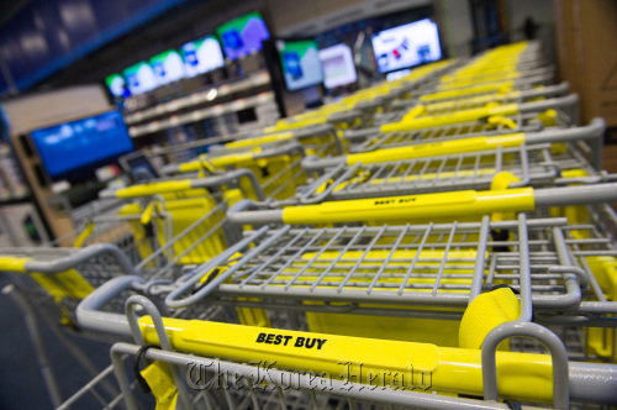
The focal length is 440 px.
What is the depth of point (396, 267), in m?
0.59
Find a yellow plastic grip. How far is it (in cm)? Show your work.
Pixel: (362, 357)
Endpoints: (143, 331), (550, 383)
Size in the image = sqrt((550 - 143)^2 + (383 - 331)^2) = 410 px
Real size ≈ 37.9 cm
Depth = focal length * real size / size in the image = 440 * 37.9 / 410 = 40.7 cm
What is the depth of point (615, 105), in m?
1.13
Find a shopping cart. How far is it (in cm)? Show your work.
Pixel: (457, 166)
Endpoints: (299, 190), (597, 148)
Size in the image = sqrt((597 - 299)^2 + (190 - 148)^2) = 301 px
Real size ≈ 57.3 cm
Depth = focal length * real size / size in the image = 440 * 57.3 / 301 = 83.8 cm
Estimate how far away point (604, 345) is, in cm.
62.8
